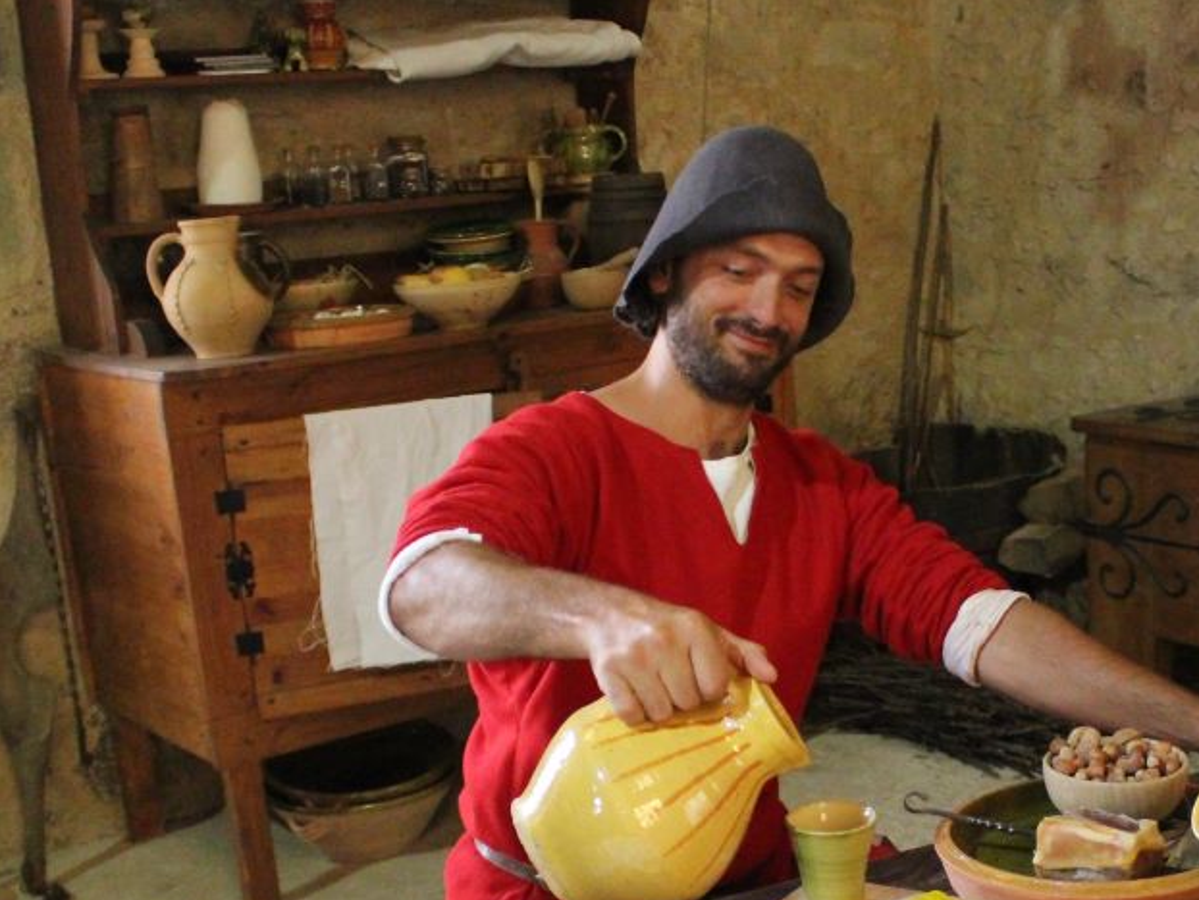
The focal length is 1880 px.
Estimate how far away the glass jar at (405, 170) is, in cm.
420.7
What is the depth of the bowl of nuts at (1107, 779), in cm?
189.6
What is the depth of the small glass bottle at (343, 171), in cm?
411.3
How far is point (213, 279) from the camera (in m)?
3.660
